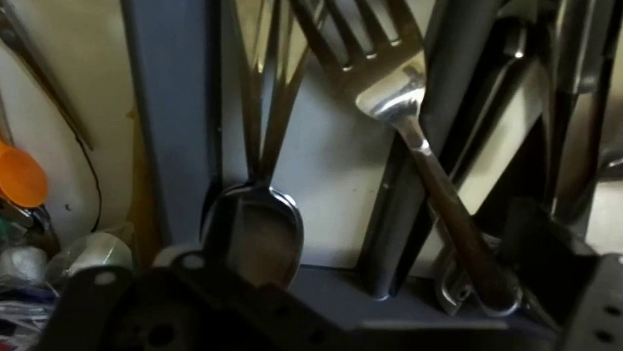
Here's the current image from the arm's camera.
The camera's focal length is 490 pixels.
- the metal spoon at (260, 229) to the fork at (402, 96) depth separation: 5cm
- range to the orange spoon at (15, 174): 26cm
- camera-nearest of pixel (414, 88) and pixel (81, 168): pixel (414, 88)
